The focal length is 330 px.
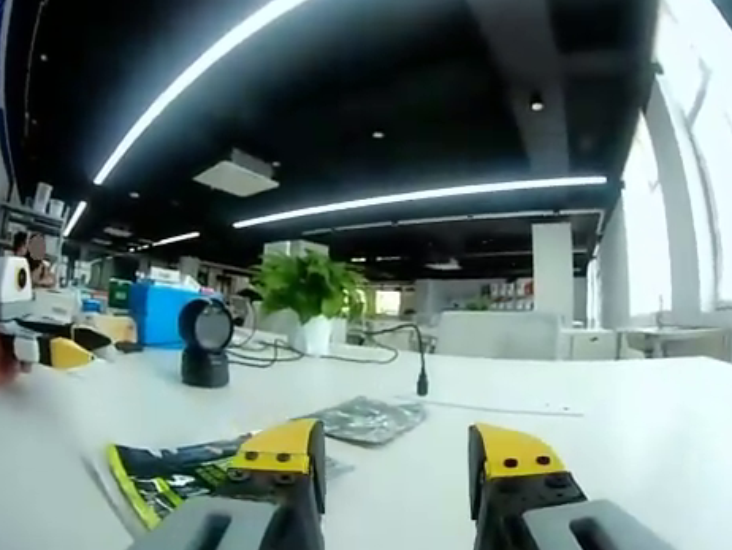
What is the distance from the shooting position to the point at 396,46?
2122 mm

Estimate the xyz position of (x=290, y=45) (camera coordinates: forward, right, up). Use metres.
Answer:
(2.149, -0.656, 1.780)

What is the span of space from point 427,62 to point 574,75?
1.230m

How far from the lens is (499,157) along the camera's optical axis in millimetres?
3360

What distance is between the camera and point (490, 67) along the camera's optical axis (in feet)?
7.080

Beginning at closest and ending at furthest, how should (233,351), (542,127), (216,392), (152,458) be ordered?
(152,458) < (216,392) < (233,351) < (542,127)

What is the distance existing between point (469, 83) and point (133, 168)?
461.1 cm

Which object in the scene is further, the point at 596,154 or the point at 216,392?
the point at 596,154

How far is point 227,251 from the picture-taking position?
5.634 m

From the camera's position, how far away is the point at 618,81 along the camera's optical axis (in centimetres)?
186.0

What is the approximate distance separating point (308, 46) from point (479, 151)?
2109mm

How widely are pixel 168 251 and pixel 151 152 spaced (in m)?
2.757

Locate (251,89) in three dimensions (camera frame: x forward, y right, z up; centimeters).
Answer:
(266.0, -112.4, 169.1)

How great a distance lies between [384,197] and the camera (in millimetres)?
4373

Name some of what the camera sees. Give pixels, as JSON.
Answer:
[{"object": "table", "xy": [709, 444]}]

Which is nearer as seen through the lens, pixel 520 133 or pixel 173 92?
pixel 173 92

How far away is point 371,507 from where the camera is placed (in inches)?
7.30

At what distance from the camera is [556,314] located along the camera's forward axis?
0.979m
